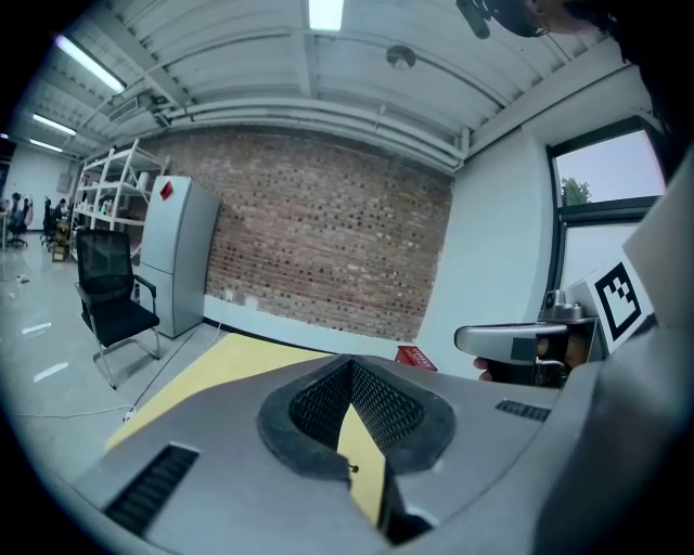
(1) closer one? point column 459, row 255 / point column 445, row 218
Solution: Point column 459, row 255.
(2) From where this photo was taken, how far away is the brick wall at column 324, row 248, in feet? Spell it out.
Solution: Five feet.
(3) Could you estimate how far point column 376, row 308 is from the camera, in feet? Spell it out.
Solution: Six feet.
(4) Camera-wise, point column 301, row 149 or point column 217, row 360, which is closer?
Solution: Point column 217, row 360.
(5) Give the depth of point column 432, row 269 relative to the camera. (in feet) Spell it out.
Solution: Six feet.
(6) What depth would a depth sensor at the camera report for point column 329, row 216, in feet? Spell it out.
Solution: Five feet.
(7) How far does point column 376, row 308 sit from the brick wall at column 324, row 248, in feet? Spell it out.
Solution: Three feet.
